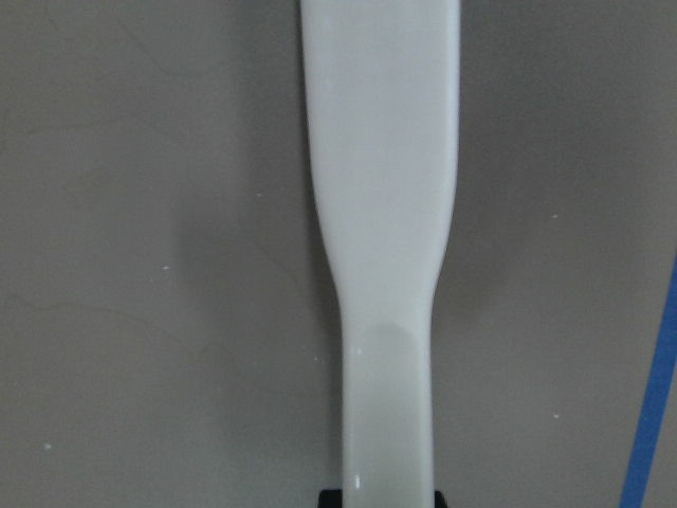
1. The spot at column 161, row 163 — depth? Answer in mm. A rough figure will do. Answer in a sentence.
The spot at column 161, row 163 appears at a camera distance of 188 mm.
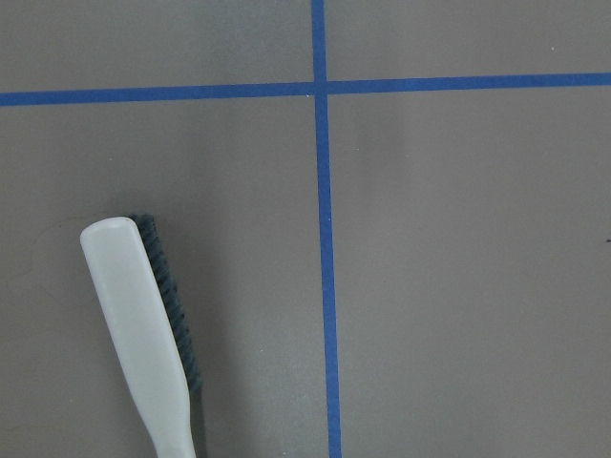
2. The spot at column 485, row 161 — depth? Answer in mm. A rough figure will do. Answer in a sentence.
The spot at column 485, row 161 appears at a camera distance of 350 mm.
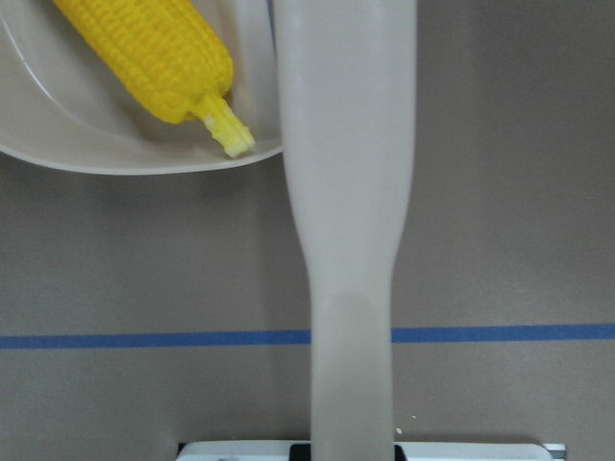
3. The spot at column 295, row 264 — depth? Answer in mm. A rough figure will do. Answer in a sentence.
The spot at column 295, row 264 appears at a camera distance of 274 mm.
